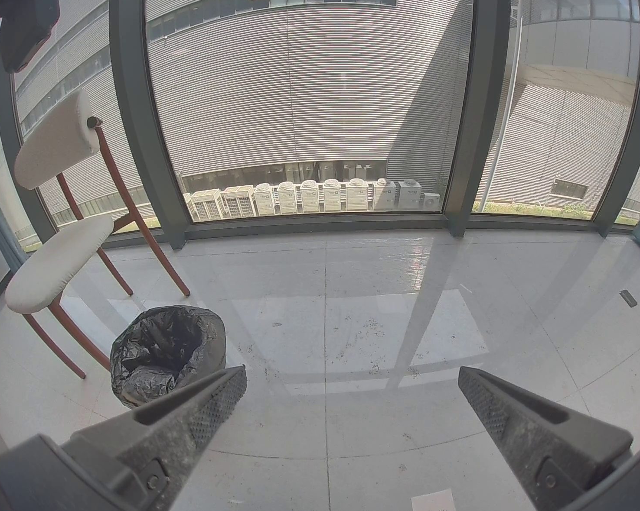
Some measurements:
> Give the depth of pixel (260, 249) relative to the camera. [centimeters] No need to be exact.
Depth: 107 cm.
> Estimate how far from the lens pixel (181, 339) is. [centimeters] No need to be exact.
50 cm.
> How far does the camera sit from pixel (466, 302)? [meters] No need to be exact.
About 0.70 m from the camera.
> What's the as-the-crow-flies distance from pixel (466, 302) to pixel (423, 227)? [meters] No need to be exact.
About 0.51 m, straight-line.
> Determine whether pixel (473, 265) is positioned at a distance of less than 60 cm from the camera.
no
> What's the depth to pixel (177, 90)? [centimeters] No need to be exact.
Pixel (177, 90) sits about 82 cm away.
